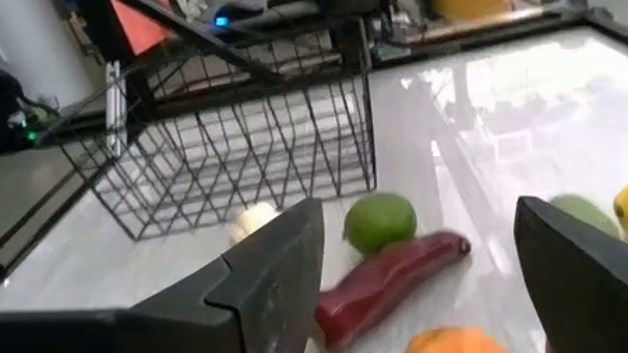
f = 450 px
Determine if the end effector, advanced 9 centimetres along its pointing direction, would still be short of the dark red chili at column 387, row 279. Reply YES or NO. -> YES
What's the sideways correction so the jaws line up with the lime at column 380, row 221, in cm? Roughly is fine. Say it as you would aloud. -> One centimetre to the left
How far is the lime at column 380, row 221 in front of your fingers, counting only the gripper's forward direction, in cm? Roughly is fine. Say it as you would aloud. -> Nineteen centimetres
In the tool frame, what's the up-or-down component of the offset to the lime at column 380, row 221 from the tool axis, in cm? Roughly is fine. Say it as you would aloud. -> Eleven centimetres down
